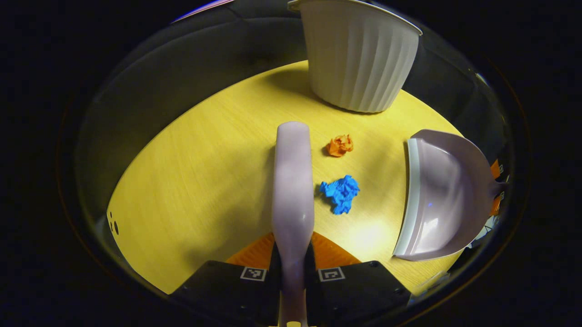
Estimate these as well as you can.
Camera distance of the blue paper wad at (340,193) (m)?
0.15 m
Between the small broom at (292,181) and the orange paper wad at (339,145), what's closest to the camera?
the small broom
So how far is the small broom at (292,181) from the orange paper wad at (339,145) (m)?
0.10 m
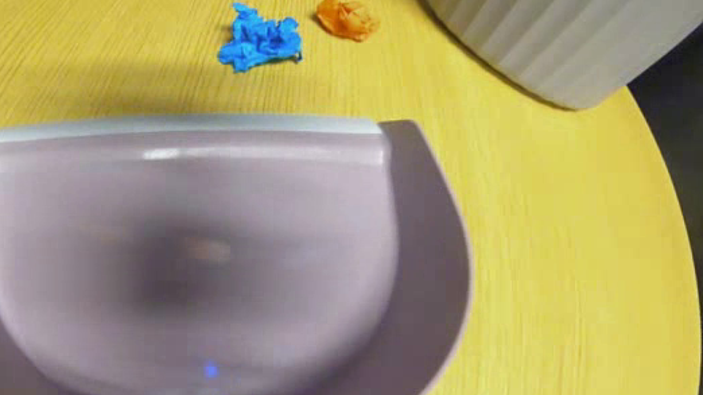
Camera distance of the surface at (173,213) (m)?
0.16 m
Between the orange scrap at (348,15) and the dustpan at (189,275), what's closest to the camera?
the dustpan
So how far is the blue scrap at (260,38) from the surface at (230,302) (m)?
0.17 m
